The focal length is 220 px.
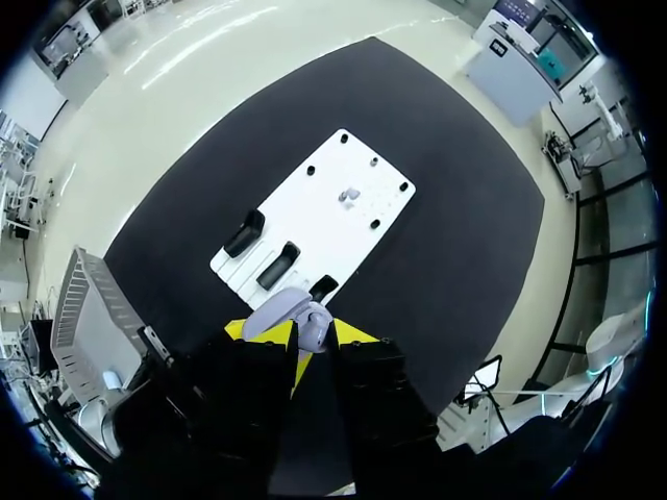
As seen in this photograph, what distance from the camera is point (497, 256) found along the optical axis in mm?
322

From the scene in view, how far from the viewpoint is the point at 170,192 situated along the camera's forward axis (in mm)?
301

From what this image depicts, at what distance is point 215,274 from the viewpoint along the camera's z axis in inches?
11.23

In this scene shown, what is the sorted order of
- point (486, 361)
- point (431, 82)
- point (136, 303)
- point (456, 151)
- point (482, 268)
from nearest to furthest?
point (136, 303)
point (482, 268)
point (456, 151)
point (431, 82)
point (486, 361)

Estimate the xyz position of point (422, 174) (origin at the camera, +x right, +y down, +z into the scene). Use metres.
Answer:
(0.173, -0.117, 0.335)

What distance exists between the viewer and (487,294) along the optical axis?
0.31 m

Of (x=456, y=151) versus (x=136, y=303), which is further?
(x=456, y=151)

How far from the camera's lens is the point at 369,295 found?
0.29 metres

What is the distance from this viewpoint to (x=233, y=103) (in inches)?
13.41

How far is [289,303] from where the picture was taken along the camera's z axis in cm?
11.3

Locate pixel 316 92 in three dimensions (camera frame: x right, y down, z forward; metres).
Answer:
(-0.009, -0.290, 0.351)

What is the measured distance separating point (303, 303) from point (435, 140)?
0.40m

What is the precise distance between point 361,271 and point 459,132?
0.37m

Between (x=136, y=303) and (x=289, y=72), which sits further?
(x=289, y=72)

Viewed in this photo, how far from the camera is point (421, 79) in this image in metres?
0.38

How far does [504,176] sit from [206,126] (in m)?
0.63

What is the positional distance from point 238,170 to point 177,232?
13.7 centimetres

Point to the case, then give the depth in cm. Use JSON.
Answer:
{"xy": [287, 304], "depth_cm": 11.3}
